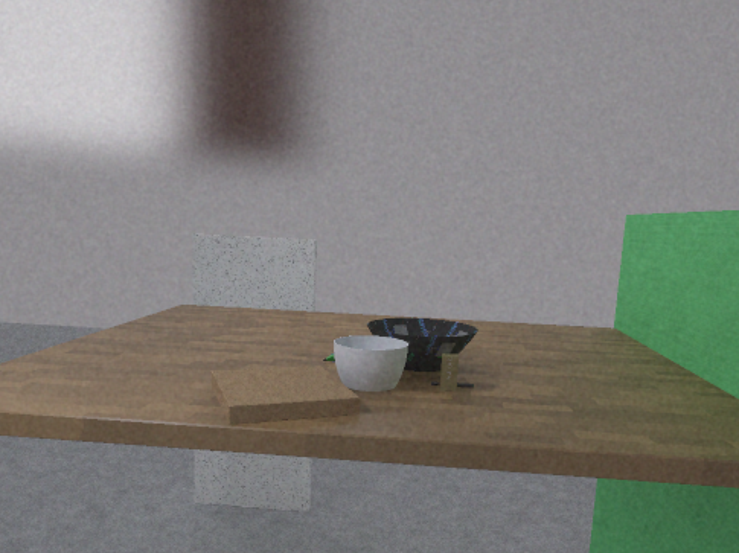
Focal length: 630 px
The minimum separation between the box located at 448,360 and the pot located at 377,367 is 4.9 cm.
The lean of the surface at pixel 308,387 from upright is 90°.
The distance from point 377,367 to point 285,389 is 13.4 cm.
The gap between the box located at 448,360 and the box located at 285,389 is 14.6 cm.
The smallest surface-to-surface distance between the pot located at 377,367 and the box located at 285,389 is 1.4 cm.
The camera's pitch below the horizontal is 5°.
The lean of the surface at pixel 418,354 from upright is 38°.
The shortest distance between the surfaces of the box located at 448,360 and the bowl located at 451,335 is 4.7 cm.
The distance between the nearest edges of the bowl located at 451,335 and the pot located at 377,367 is 1.0 cm.
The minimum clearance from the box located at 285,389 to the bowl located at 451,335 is 11.0 cm.
